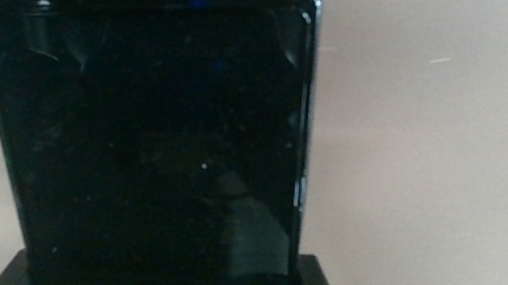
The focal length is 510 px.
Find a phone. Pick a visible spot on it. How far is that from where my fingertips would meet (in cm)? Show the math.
Where the fingertips would meet: at (172, 272), depth ≈ 16.4 cm
Phone: at (154, 103), depth ≈ 11.2 cm
Ahead = object depth − fingertip depth = 11.2 − 16.4 = -5.2 cm
Right of the fingertips ≈ 0.0 cm
Down from the fingertips ≈ -5.6 cm
Distance = √(ahead² + right² + down²) = √((-5.2)² + 0.0² + (-5.6)²) = 7.6 cm
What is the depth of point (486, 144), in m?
0.205
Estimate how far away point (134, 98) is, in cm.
11.2
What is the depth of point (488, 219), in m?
0.219
